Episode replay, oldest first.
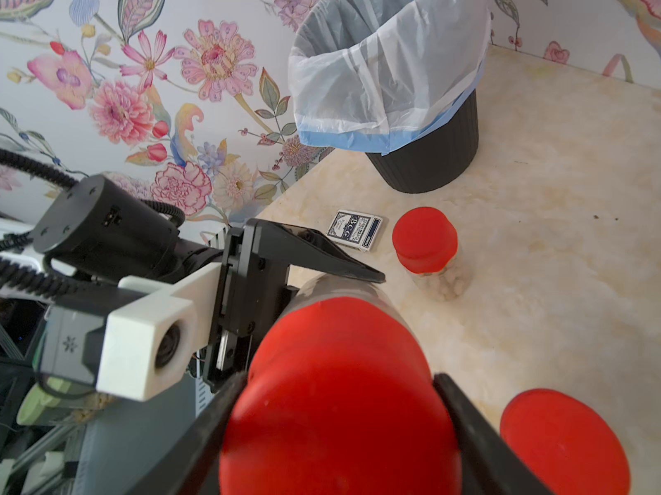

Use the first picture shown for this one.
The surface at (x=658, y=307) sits 10.8 inches from the camera.
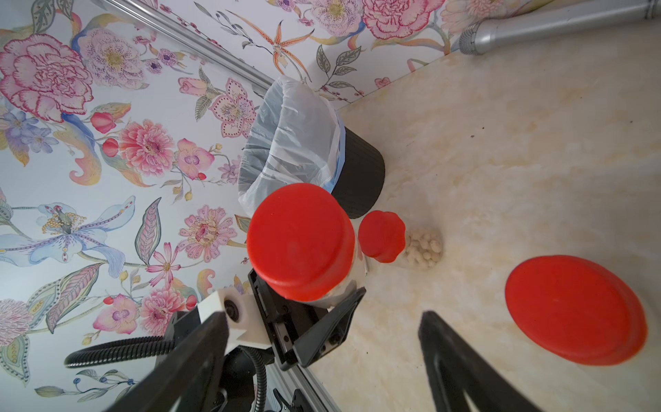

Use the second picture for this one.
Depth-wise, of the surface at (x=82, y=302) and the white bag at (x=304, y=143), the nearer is the white bag at (x=304, y=143).
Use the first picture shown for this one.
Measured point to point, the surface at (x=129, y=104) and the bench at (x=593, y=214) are 31.8 inches apart.
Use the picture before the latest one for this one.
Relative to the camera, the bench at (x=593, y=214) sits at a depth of 13.3 inches.
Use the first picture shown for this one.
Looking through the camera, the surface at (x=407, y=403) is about 2.7 inches away.
